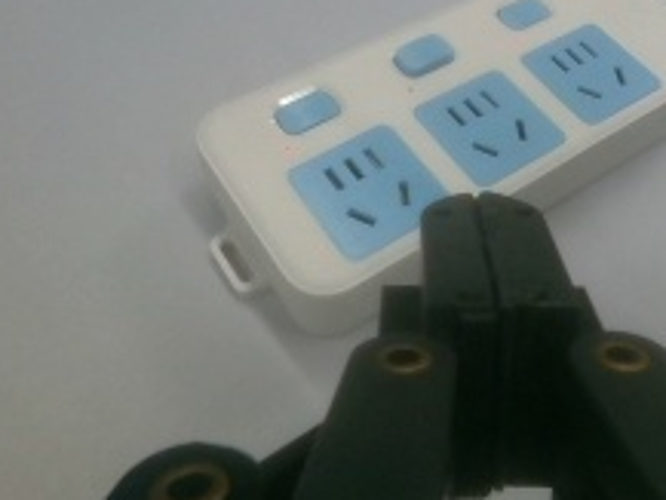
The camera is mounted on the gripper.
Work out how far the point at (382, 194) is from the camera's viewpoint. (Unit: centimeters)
I'd say 18.1 cm.
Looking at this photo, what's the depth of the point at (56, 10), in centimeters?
Around 26.0 cm.
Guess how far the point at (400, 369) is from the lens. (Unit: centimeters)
About 7.1 cm from the camera.
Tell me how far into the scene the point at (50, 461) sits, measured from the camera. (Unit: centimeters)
It's 18.0 cm away.
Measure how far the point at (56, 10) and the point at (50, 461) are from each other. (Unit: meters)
Somewhere around 0.167 m.
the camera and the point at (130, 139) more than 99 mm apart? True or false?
True.
